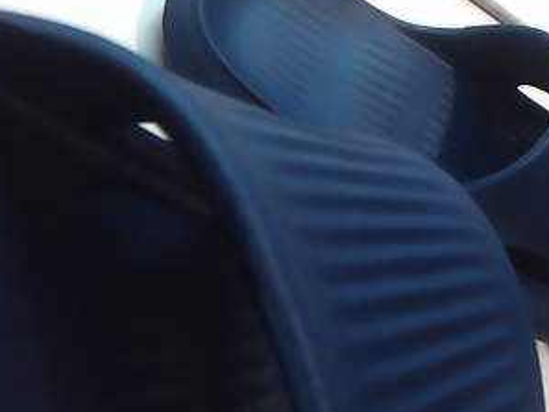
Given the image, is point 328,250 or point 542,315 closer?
point 328,250

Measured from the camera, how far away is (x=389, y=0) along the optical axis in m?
0.437

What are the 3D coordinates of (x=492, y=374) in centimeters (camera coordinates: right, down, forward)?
(3.4, 2.7, 13.2)

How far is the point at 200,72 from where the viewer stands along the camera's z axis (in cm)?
33.6

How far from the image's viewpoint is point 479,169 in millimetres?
385

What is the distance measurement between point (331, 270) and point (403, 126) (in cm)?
26.7

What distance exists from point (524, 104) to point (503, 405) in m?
0.295

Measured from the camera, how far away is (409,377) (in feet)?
0.393

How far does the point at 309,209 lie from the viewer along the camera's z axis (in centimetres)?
11.6

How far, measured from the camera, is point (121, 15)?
357 millimetres

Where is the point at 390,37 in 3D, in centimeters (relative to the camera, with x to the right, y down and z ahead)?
(5.4, -7.9, 38.6)

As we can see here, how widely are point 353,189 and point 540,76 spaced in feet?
0.912

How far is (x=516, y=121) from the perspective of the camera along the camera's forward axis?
0.402 metres

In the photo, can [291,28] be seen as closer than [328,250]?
No

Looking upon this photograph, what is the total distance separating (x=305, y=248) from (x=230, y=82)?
22.8cm

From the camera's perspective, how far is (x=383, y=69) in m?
0.379

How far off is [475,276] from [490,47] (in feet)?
0.878

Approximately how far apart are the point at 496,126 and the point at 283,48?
0.377ft

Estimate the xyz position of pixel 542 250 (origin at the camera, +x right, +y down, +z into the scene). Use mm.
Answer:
(114, 20, 348)

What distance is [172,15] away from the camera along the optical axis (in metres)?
0.343
